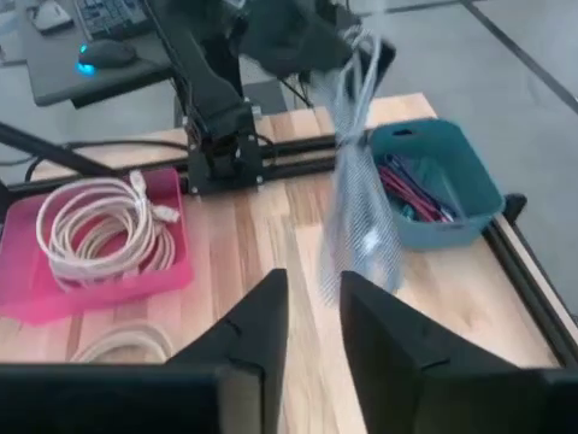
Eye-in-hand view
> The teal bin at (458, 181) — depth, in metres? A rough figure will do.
About 0.63 metres.
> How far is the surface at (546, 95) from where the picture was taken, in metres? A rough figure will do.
Maybe 2.28 metres.
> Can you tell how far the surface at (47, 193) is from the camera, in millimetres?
Estimated at 666 millimetres.
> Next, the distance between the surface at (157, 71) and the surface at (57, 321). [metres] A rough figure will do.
About 0.56 metres apart.
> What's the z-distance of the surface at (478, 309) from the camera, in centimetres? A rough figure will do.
Somewhere near 52 centimetres.
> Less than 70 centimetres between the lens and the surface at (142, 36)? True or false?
false
